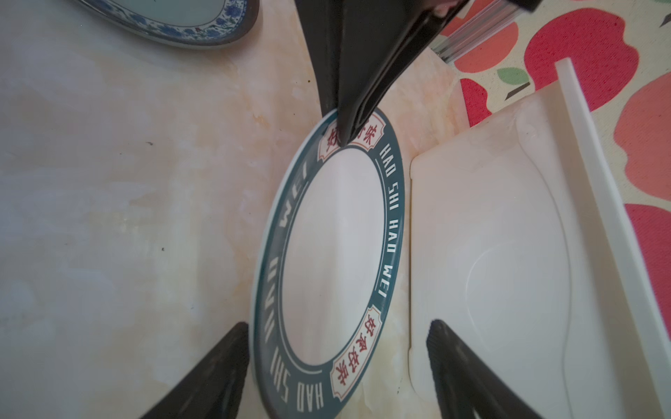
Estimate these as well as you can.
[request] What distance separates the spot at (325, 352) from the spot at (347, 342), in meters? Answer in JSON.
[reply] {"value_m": 0.024}
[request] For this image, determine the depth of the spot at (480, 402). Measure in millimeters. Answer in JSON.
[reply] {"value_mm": 62}
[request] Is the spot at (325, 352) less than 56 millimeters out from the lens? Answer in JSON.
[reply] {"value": false}
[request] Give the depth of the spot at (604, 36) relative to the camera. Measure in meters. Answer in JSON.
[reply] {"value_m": 0.399}
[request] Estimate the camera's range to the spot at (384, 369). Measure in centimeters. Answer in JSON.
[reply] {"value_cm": 22.7}
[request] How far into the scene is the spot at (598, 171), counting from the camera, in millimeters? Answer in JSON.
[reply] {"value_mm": 164}
